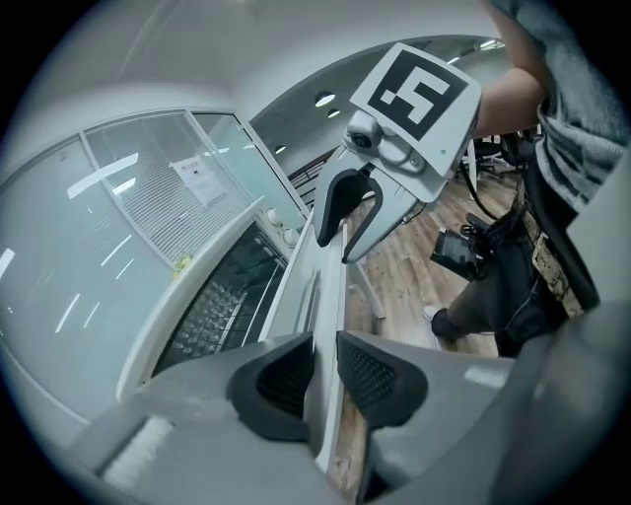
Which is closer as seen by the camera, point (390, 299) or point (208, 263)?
point (208, 263)

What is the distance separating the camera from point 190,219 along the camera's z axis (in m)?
0.900

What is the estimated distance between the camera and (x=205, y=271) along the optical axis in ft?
0.578

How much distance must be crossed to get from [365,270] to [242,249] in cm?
119.5

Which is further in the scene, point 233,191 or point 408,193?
point 233,191

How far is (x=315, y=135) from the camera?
3.635 m

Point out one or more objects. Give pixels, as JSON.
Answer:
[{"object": "door", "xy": [331, 297]}]

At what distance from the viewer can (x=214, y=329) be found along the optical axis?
13.34 inches

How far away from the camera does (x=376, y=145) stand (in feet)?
0.321

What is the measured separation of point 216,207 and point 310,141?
3.980 meters

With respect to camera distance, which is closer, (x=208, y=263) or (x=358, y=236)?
(x=358, y=236)

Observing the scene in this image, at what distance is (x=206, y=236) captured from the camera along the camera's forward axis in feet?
3.261

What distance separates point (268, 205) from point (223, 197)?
1259 millimetres

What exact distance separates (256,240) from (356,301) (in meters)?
1.054

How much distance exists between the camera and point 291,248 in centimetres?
35.7

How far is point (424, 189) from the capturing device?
0.315 ft

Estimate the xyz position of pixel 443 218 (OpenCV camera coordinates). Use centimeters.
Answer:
(127.5, -38.0, 125.2)

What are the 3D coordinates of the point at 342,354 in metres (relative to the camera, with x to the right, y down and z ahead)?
(0.017, 0.072, 0.096)
